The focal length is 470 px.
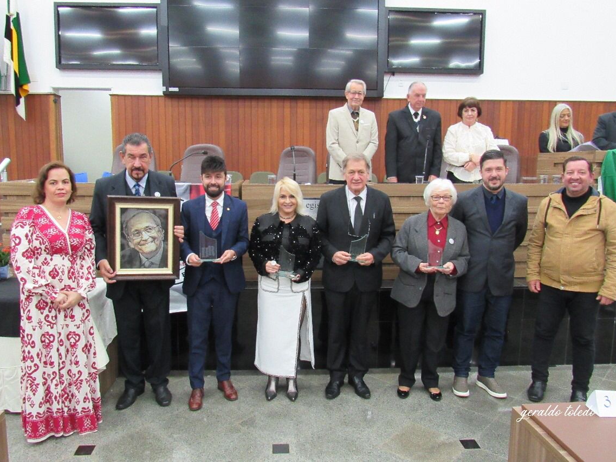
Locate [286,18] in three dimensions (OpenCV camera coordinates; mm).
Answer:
(-326, -3178, 7023)

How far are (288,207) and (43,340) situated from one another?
152 cm

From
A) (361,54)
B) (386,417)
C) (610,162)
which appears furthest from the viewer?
(361,54)

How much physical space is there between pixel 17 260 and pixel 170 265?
0.77 m

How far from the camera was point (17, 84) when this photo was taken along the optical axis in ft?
23.0

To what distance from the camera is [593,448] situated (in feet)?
4.40

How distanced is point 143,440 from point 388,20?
6765mm

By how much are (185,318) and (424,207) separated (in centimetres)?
205

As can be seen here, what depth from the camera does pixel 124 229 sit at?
2.65 metres

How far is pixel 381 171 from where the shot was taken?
7611 millimetres

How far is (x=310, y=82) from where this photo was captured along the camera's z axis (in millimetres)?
7216

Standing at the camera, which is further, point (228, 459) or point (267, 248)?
point (267, 248)

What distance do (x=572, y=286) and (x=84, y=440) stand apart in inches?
117

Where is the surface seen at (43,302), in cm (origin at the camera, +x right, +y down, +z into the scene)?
(-138, 37, 242)

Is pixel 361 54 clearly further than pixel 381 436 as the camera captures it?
Yes

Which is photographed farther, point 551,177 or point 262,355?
point 551,177

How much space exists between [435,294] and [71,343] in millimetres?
2152

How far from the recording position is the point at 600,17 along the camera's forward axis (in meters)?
7.69

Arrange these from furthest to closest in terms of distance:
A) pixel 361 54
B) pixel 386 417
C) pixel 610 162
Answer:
pixel 361 54 → pixel 610 162 → pixel 386 417

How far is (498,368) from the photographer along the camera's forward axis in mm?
3607

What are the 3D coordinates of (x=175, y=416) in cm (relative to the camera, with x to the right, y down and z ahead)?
(-79, 112, 281)

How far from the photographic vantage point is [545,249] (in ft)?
9.91

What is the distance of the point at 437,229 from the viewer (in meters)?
3.03
